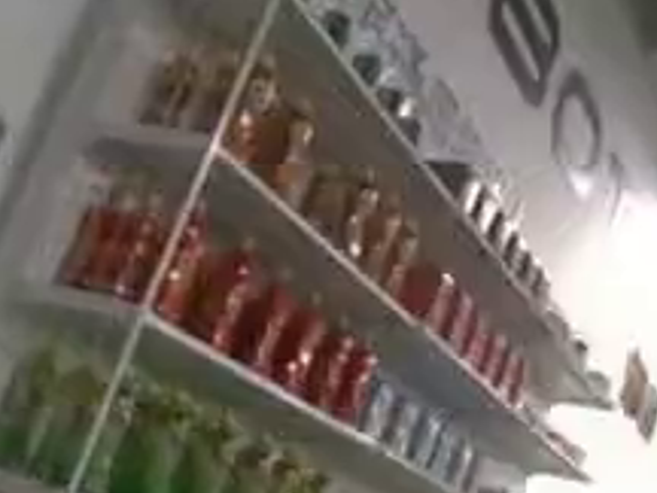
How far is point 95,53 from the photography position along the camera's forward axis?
170.2 cm

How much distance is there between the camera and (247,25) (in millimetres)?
1692

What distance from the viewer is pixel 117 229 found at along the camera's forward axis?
1659mm

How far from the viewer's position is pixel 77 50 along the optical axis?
5.579 feet

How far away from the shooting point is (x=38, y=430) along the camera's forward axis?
1.575 meters

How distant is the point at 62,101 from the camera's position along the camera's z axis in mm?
1684

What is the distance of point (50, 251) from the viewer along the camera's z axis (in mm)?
1645

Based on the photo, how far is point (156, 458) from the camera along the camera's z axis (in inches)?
67.62

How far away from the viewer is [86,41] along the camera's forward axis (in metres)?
1.710
